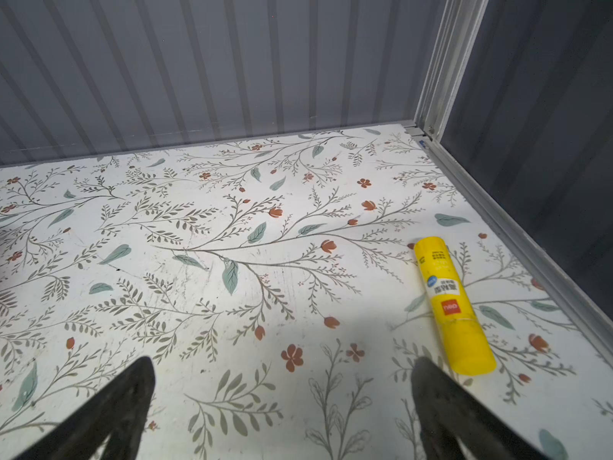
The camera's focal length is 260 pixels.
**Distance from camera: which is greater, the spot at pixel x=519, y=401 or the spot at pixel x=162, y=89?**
the spot at pixel x=162, y=89

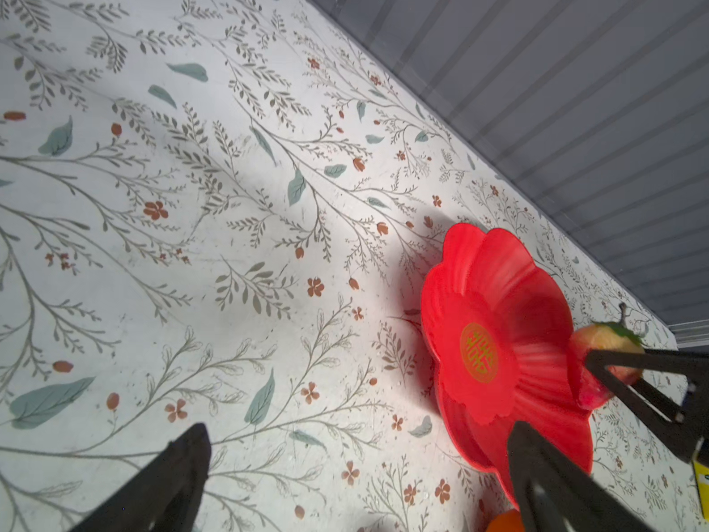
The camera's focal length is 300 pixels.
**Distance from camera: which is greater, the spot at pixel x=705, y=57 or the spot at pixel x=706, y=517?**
the spot at pixel x=706, y=517

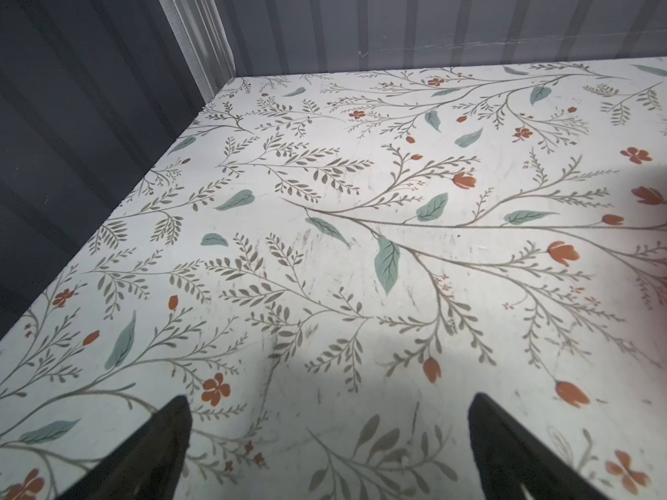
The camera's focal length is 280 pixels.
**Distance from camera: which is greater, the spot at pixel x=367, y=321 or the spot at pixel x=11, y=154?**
the spot at pixel x=11, y=154

